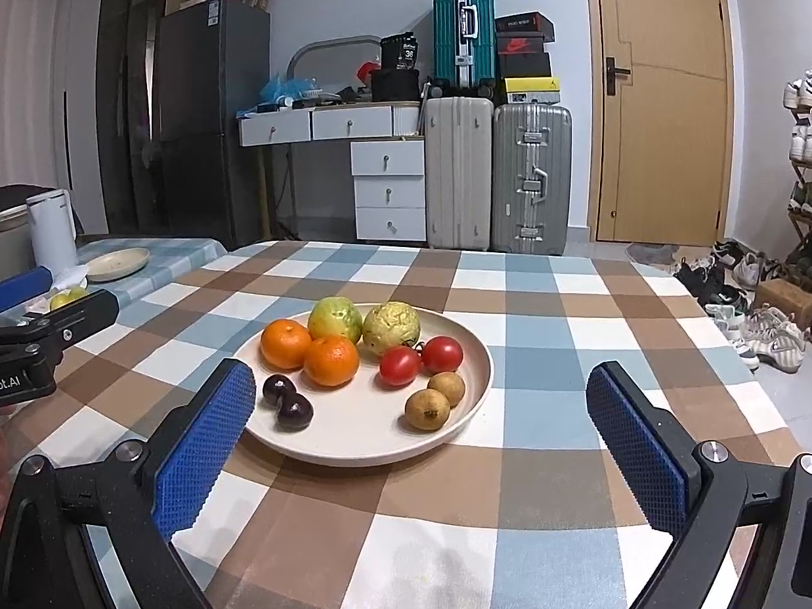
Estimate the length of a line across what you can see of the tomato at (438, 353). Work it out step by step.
Real size ≈ 3.3 cm
Edge pixels: (421, 356), (462, 351)
Size in the image = sqrt((462 - 421)^2 + (356 - 351)^2) = 41 px
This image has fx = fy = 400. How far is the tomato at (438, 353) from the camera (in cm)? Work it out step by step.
Distance from the camera = focal length * real size / size in the image = 400 * 3.3 / 41 = 32.2 cm
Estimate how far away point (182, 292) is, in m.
0.48
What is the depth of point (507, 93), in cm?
180.7
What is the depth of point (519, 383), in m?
0.31
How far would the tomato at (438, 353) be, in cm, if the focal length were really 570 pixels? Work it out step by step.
Distance from the camera = focal length * real size / size in the image = 570 * 3.3 / 41 = 45.9 cm
